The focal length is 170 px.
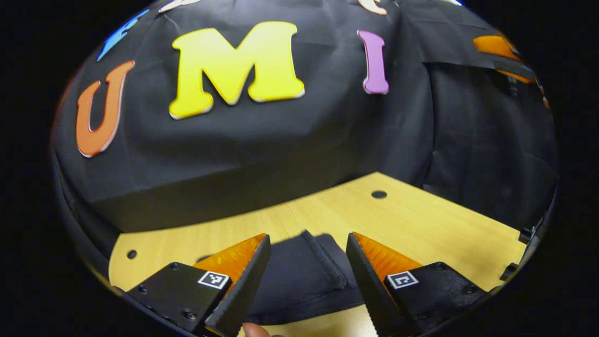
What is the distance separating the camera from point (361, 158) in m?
0.692

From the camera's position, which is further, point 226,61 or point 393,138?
point 393,138

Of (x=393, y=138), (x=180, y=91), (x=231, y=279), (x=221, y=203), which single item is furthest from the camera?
(x=393, y=138)

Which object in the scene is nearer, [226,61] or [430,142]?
[226,61]

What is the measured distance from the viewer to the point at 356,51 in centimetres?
45.0

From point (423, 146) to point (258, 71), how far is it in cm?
83.3

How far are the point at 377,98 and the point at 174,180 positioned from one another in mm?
788

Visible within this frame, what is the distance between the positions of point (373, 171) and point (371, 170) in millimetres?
17

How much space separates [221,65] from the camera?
351 mm

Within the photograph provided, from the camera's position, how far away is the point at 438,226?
333mm

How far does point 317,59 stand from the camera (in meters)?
0.451

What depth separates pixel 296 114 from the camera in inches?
19.44

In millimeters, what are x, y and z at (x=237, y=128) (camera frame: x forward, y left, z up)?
(436, 171, 125)

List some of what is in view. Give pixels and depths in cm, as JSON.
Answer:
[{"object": "pale yellow wood-grain tabletop", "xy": [427, 230], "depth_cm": 33.6}, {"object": "black cloth wall", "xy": [271, 139], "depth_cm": 49.2}]

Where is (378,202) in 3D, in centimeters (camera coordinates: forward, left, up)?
(51.2, -26.1, -12.8)

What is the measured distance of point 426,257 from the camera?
0.256 m

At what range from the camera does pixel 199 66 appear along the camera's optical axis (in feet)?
1.074

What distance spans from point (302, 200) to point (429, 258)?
18.14 inches
